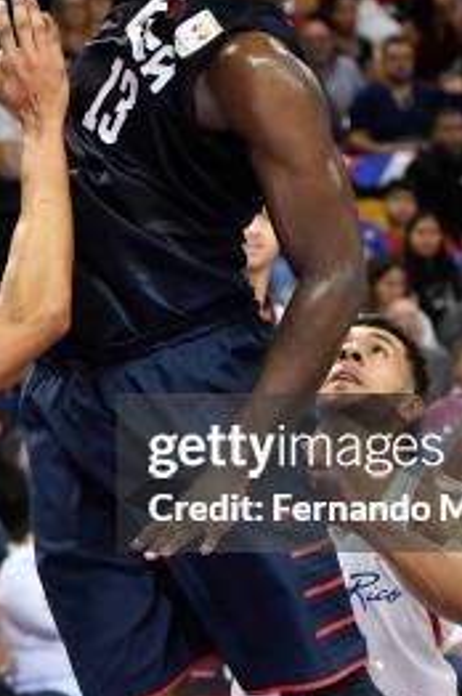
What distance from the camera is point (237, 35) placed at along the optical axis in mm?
4761

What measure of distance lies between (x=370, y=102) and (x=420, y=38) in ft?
3.73

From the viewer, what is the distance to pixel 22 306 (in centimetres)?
452

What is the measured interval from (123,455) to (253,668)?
0.42 metres

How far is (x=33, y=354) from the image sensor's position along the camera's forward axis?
455cm

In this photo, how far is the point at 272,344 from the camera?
4728mm

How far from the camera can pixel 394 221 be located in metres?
13.1

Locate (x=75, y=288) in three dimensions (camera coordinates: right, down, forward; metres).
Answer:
(-0.26, -0.10, 4.87)

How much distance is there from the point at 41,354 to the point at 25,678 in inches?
198

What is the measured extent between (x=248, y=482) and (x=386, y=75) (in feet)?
32.6

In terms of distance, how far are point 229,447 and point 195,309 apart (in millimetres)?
271

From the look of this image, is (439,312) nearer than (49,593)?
No

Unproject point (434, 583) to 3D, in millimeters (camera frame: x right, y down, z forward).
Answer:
(378, 436, 5344)

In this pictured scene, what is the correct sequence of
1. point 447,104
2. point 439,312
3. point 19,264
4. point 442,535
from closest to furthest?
point 19,264
point 442,535
point 439,312
point 447,104

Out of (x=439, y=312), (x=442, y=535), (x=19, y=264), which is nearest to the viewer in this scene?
(x=19, y=264)

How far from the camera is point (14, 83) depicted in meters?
4.66

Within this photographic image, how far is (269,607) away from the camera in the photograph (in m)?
4.78

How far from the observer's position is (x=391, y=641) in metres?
5.87

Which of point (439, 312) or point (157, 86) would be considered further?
point (439, 312)

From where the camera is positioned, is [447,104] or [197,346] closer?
[197,346]

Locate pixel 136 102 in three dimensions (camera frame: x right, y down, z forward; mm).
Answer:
(-161, -419, 4872)

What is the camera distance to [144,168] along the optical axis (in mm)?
4859

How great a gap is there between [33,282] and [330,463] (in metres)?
1.00
